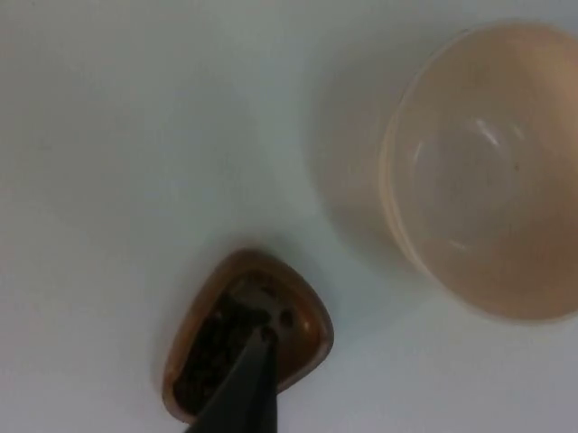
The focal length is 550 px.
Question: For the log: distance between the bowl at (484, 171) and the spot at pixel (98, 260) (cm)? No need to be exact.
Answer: 22 cm

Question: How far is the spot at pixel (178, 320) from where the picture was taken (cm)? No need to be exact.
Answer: 30 cm

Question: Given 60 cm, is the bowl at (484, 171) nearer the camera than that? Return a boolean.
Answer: True

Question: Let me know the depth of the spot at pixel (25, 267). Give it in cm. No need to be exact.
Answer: 28 cm

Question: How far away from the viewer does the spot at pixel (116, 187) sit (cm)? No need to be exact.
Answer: 29 cm

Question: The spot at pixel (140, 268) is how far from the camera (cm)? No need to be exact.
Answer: 29 cm

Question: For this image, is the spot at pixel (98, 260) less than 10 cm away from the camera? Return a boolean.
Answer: False

